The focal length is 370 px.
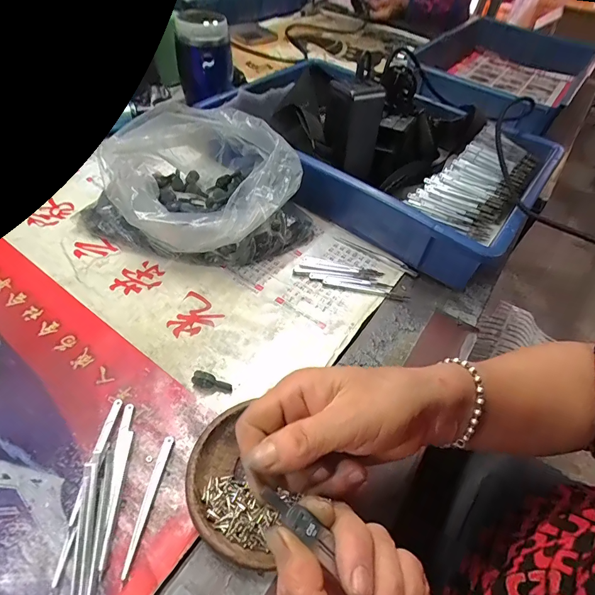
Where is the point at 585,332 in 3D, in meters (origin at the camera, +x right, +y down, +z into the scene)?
(0.993, 0.120, 1.281)

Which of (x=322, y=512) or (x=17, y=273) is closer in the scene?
(x=322, y=512)

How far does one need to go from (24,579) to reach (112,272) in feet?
0.87

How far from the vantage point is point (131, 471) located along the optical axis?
282 millimetres

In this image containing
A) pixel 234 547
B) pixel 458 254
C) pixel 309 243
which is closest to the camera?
pixel 234 547

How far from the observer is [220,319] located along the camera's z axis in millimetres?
374

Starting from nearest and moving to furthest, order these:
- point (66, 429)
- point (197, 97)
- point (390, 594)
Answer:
point (390, 594) → point (66, 429) → point (197, 97)

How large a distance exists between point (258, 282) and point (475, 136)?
0.36 m

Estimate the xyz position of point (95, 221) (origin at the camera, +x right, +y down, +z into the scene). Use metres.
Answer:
(-0.233, -0.088, 0.428)

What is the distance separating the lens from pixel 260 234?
421 millimetres

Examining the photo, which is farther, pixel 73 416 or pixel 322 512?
pixel 73 416

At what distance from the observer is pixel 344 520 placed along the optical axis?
190mm

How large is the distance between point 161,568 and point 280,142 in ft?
1.26

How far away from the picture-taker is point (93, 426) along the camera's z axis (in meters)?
0.30

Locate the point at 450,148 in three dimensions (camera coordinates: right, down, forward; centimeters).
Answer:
(21.8, -21.3, 53.1)

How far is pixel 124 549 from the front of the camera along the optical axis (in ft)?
0.82

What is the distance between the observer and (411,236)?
408 millimetres

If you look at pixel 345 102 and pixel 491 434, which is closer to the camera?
pixel 491 434

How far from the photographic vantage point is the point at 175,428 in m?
0.30

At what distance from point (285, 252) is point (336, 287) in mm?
78

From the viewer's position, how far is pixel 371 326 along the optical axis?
380mm

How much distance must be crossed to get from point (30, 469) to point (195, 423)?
0.12m

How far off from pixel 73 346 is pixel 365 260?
0.32 m
